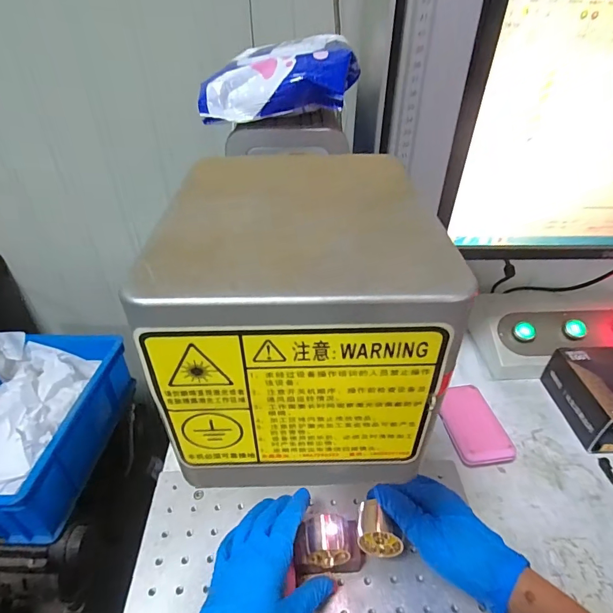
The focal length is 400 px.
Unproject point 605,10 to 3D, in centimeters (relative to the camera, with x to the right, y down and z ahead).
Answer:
(24.2, -23.9, 32.5)

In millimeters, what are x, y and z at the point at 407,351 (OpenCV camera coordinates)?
(29, 13, 116)

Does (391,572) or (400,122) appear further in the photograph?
(391,572)

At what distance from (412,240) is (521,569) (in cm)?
28.3

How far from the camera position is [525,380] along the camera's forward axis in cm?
57.6

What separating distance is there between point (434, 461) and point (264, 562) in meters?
0.24

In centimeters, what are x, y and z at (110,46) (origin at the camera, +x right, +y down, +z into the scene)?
(-31.8, -42.1, 65.0)

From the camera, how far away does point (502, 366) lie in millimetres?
567

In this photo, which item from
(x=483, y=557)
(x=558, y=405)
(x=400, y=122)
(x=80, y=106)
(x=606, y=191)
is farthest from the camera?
(x=80, y=106)

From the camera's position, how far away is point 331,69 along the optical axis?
0.24 meters

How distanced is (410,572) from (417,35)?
46.3 cm

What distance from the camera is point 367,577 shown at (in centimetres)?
38.0

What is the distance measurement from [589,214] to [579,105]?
0.392 ft

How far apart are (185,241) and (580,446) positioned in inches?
22.02

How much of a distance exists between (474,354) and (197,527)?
44.6cm

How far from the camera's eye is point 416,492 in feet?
1.13

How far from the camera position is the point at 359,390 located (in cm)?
12.6

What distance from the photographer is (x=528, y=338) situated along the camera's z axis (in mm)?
573

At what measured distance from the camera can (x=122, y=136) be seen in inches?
28.24

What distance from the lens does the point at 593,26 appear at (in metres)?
0.33

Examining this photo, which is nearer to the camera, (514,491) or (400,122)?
(400,122)

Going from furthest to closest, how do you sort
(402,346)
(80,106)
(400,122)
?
(80,106) → (400,122) → (402,346)

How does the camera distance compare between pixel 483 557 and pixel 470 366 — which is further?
pixel 470 366
